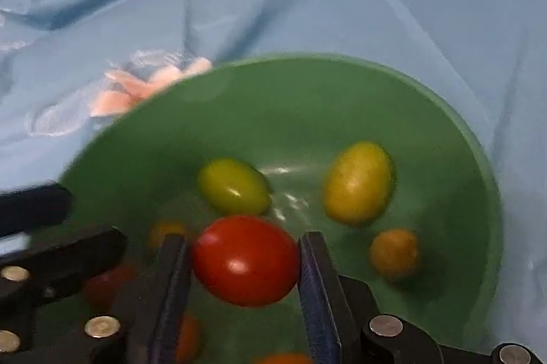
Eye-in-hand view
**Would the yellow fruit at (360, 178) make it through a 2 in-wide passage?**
yes

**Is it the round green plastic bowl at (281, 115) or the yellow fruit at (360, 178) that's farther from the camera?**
round green plastic bowl

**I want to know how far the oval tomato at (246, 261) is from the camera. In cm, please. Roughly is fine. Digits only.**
11

